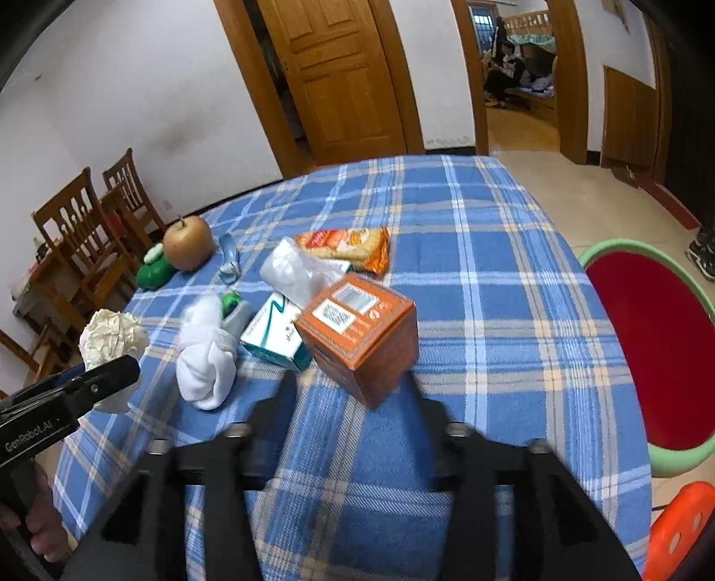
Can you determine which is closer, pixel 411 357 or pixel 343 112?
pixel 411 357

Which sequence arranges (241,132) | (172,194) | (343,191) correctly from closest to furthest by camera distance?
(343,191) < (241,132) < (172,194)

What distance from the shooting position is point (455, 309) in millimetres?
176

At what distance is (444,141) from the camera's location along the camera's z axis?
147.8 centimetres

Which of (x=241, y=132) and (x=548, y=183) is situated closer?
(x=548, y=183)

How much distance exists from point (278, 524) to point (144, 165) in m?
2.537

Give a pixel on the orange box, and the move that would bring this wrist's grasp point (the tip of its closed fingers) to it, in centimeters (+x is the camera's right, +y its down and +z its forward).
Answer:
(362, 331), offset (0.4, -2.6, -1.0)

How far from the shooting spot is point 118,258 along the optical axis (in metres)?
1.070

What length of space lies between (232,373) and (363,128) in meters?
2.042

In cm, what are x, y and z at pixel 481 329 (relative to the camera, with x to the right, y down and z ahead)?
(8.2, 1.4, 16.1)

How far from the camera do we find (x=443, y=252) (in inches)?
8.49

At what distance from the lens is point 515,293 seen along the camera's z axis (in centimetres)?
17.1

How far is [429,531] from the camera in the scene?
0.308ft

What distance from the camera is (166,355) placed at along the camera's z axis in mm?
218

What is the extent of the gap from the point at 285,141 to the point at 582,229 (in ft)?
6.105

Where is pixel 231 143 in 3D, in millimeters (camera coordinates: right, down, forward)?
(-825, -1119, 1535)

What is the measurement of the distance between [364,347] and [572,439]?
0.124 metres

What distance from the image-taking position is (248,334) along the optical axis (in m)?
0.181
